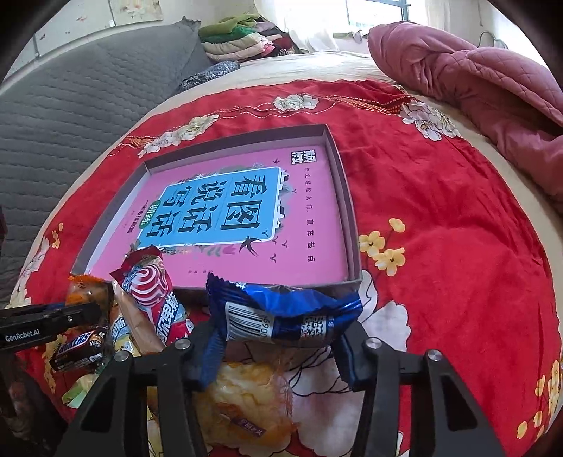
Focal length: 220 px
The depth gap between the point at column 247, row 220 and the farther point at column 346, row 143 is 5 cm.
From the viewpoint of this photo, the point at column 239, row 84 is 63 cm away.
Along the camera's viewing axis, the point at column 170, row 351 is 7 cm out.
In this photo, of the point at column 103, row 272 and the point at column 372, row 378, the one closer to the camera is the point at column 372, row 378.
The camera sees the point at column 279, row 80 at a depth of 56 cm.
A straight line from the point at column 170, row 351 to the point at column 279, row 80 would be 77 cm long.
